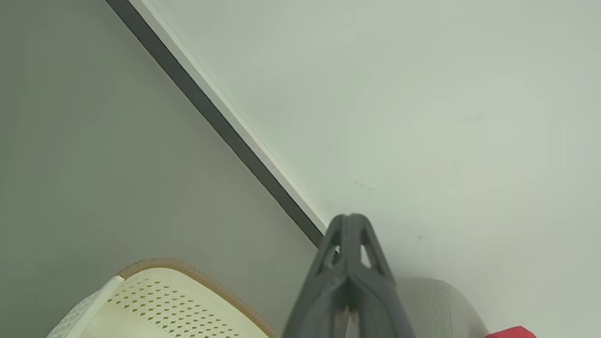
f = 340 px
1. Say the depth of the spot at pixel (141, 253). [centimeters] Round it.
Approximately 52 cm.
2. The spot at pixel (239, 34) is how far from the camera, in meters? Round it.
Approximately 0.63 m.
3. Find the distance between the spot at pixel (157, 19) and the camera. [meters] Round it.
Approximately 0.65 m.
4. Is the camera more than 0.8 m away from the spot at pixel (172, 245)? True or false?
False.
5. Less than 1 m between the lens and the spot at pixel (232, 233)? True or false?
True.
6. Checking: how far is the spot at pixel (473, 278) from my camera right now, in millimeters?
Approximately 781 mm.
